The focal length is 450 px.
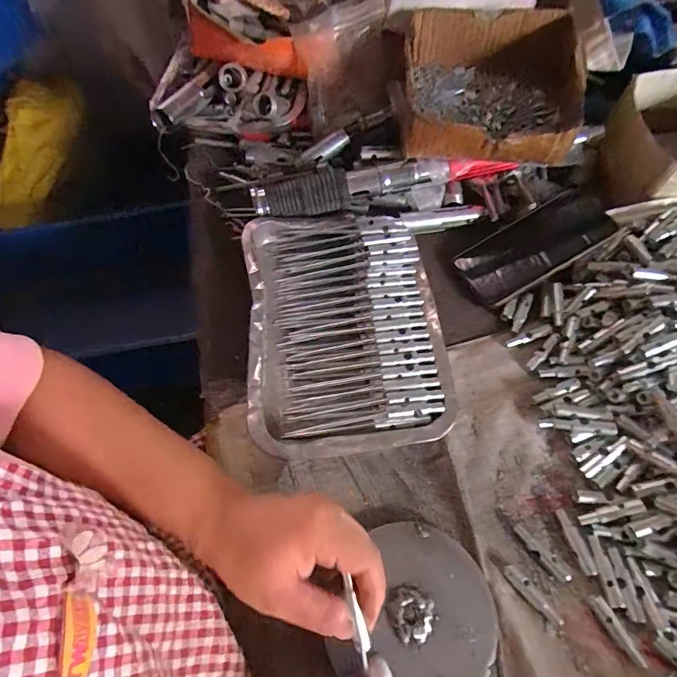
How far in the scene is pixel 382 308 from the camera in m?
0.44

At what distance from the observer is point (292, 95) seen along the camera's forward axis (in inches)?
21.46

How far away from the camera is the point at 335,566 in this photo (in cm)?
27.6

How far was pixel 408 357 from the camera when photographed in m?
0.42

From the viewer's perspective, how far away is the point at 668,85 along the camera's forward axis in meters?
0.54

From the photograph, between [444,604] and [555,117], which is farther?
[555,117]

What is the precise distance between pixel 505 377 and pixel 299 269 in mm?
235

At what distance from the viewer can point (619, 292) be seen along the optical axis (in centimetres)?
45.4

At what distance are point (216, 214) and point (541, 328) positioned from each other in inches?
15.08

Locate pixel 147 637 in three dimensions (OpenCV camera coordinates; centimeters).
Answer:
(-10.1, 15.8, 23.8)

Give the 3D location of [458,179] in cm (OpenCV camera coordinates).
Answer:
(13.7, -18.1, 51.4)

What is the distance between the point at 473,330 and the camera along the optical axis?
1.536 ft

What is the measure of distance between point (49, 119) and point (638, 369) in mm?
1122

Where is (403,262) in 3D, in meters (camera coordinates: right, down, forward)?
(0.066, -0.077, 0.460)

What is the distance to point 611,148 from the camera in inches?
20.85

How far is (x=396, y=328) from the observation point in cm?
43.1

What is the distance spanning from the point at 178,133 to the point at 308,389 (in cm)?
34.7

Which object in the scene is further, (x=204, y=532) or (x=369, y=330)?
(x=369, y=330)

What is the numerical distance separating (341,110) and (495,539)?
0.50 meters

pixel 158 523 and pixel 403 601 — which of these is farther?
pixel 403 601

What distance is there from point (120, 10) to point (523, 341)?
0.89m

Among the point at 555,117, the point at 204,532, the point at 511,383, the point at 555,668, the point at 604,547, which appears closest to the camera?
the point at 204,532

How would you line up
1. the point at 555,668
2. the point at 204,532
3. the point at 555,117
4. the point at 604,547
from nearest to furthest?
the point at 204,532 → the point at 555,668 → the point at 604,547 → the point at 555,117
